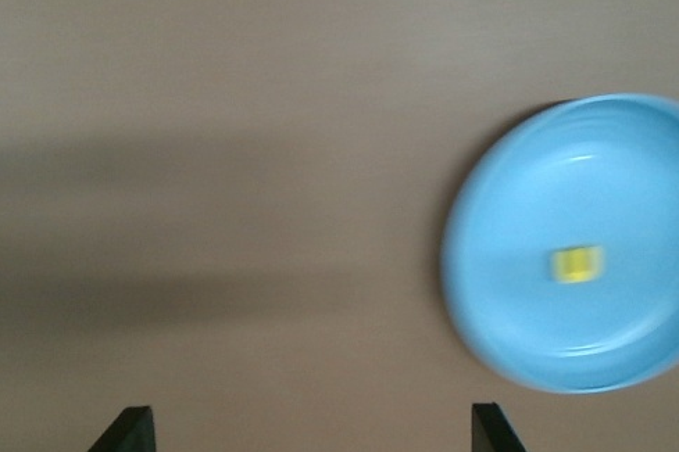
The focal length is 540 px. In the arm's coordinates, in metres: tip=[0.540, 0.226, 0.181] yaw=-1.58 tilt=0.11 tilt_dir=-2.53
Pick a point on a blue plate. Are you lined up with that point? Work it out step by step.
Blue plate: at (596, 243)
Spot straight below the gripper: (311, 251)
Error right in the picture: about 0.188 m
Error up in the picture: about 0.000 m
Picture right, in the arm's axes = (cos(yaw), sin(yaw)) = (cos(-1.58), sin(-1.58)) = (-0.009, -1.000)
Picture up, in the arm's axes = (-sin(yaw), cos(yaw)) = (1.000, -0.009)
Move = error right * picture right + error up * picture up = 0.188 * (-0.009, -1.000) + 0.000 * (1.000, -0.009) = (-0.002, -0.188) m
New position = tip + move = (0.540, 0.226) + (-0.002, -0.188) = (0.538, 0.038) m
Length of the move = sqrt((-0.002)^2 + (-0.188)^2) = 0.188 m
Lined up (within 0.02 m)? 0.188 >= 0.02, so no
